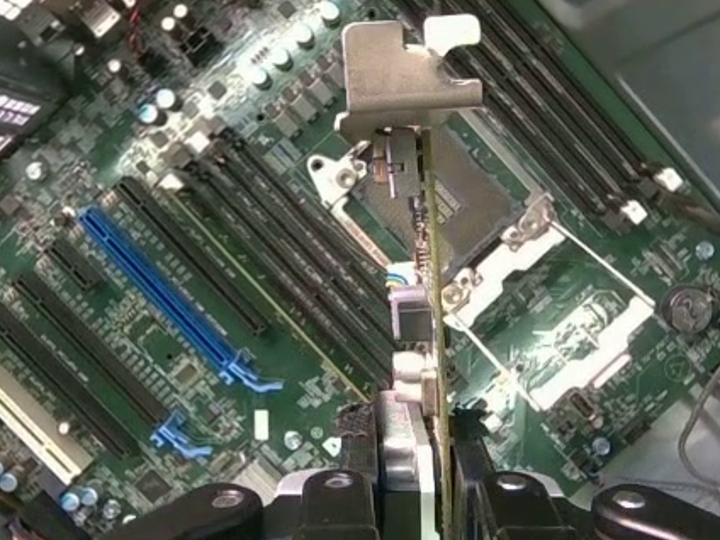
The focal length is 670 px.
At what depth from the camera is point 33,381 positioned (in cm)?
30.2

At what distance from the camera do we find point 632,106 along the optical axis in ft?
0.942

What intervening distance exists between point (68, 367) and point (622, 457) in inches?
10.03

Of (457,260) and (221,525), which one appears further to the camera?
(457,260)

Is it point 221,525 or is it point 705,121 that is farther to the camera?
point 705,121

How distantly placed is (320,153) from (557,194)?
0.350 feet

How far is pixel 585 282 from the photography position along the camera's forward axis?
0.300 metres

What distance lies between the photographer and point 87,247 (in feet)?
0.972

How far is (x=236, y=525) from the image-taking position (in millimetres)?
101

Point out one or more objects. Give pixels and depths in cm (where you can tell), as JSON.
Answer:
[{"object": "CPU socket", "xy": [500, 216], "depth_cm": 29.3}, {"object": "silver end bracket", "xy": [398, 78]}, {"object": "gpu", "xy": [420, 253]}]

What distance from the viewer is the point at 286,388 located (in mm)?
304

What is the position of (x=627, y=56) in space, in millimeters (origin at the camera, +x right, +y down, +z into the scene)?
(109, -87, 264)

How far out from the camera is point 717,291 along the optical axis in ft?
0.983

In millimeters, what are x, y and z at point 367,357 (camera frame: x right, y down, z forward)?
(3, 38, 298)

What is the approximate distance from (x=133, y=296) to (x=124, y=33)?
0.114m

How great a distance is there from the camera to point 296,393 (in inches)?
11.97

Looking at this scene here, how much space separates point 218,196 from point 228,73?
5.4cm

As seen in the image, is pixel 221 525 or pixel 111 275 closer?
pixel 221 525
